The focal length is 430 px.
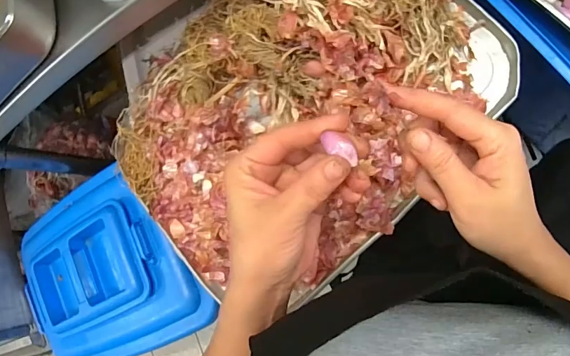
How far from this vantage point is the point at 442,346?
22.5cm

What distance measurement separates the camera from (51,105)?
134.2 centimetres

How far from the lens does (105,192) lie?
70.2cm

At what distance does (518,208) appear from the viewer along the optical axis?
0.23 meters

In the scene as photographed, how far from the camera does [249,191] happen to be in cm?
26.6

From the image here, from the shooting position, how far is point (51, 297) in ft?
2.44

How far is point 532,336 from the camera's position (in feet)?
0.70

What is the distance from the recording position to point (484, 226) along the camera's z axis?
237 millimetres

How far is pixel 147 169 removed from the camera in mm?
540
